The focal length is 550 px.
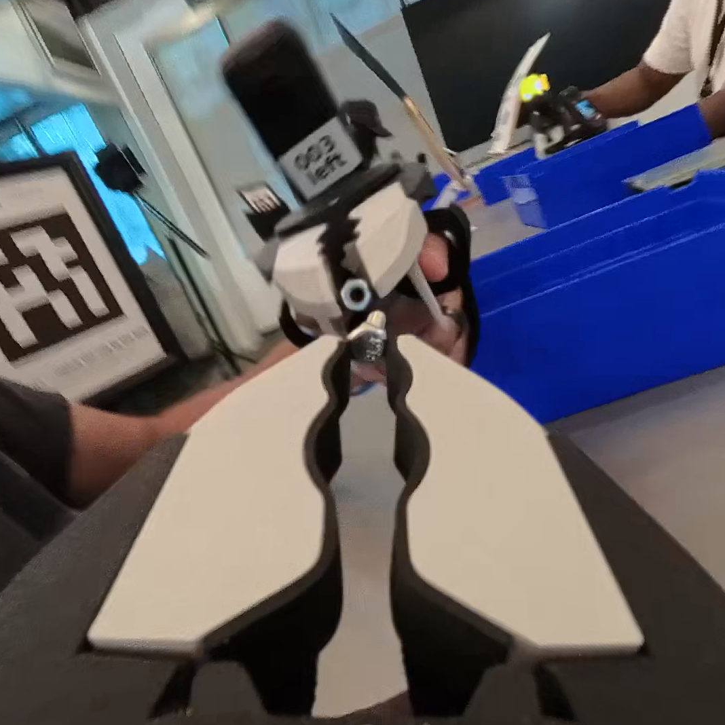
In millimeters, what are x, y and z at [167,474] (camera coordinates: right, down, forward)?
(-30, 18, 86)

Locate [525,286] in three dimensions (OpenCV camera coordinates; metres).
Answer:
(0.172, -0.078, 0.570)

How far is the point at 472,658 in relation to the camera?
0.066 metres

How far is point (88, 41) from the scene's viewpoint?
15.159ft

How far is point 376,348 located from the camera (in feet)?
0.473

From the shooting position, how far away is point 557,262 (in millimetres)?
558

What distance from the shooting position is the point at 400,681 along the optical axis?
0.251m

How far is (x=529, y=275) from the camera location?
56.6 centimetres

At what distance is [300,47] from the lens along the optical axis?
0.263 meters

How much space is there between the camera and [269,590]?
67 millimetres
